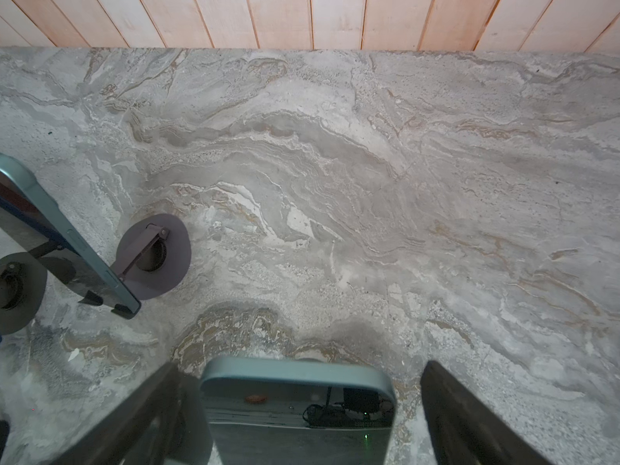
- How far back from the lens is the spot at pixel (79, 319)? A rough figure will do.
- 0.26 metres
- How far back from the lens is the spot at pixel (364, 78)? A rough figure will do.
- 0.31 metres
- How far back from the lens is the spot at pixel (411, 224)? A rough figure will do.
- 0.26 metres
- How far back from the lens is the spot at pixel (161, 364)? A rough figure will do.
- 0.24 metres
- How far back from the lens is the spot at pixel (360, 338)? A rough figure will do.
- 0.23 metres
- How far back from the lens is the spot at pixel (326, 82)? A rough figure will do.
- 0.31 metres
